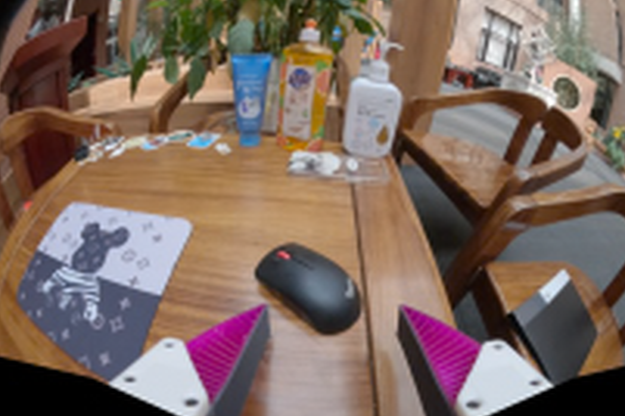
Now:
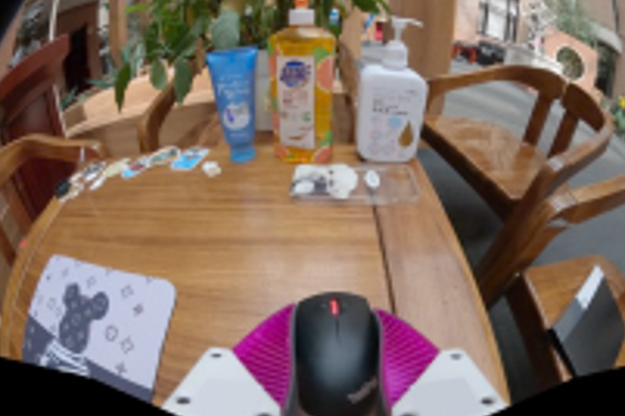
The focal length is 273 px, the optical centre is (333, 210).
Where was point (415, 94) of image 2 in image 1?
[391, 102]
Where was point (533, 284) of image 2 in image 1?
[495, 276]
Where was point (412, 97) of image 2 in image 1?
[389, 104]
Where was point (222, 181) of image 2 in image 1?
[232, 158]
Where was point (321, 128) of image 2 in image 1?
[316, 125]
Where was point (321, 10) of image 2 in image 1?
[326, 28]
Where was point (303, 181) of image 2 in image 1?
[297, 162]
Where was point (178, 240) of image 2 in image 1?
[195, 194]
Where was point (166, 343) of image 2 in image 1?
[179, 261]
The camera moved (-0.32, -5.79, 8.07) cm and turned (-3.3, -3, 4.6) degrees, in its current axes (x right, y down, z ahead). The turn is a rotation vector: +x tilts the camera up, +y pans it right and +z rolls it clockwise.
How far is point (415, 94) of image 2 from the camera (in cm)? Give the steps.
Same point in image 1: (391, 102)
Lens distortion: too large to triangulate
Depth: about 30.3 cm
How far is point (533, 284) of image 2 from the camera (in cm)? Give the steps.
Same point in image 1: (495, 276)
Lens distortion: too large to triangulate
Depth: about 39.7 cm
